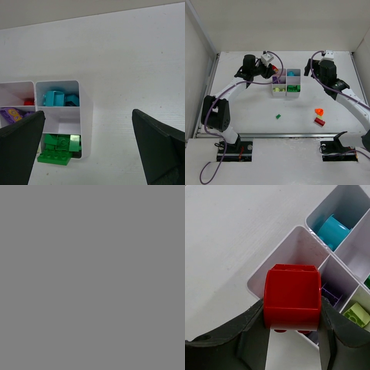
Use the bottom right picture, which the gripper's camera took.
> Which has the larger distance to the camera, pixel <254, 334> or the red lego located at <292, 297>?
The red lego located at <292, 297>.
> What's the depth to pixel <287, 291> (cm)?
12.1 centimetres.
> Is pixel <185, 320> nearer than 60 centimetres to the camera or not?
Yep.
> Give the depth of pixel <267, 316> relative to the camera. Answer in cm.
11.9 centimetres.
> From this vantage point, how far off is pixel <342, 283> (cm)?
26.6 centimetres.
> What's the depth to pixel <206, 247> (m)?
0.379 metres.
